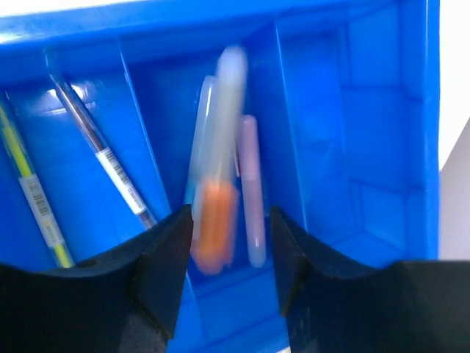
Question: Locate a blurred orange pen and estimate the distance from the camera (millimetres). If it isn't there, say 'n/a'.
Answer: column 214, row 228, 181 millimetres

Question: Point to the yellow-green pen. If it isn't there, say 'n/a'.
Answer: column 33, row 198

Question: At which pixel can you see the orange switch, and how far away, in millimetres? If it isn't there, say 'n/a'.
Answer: n/a

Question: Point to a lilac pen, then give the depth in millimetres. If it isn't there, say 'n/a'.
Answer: column 251, row 191, 213 millimetres

